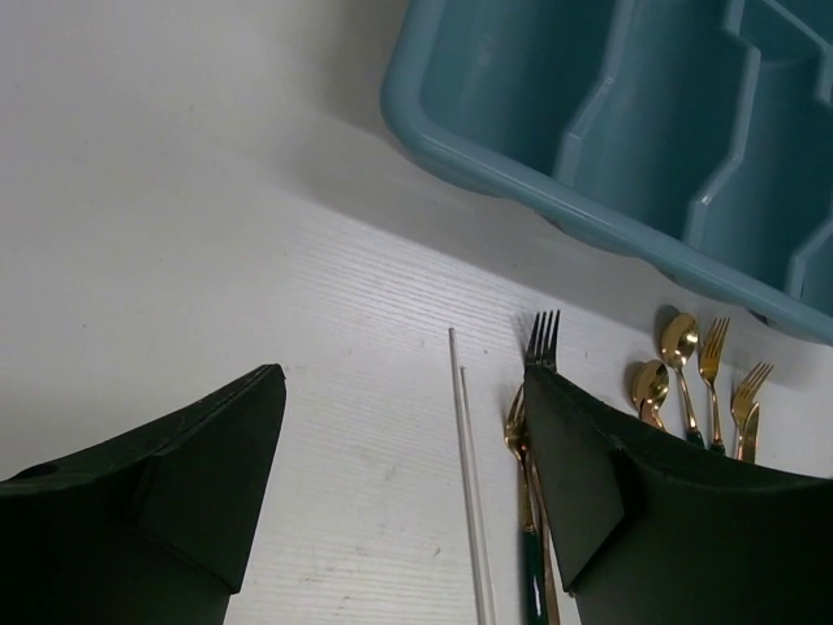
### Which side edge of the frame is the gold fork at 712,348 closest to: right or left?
Right.

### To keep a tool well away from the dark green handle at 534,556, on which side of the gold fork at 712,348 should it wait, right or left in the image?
Right.

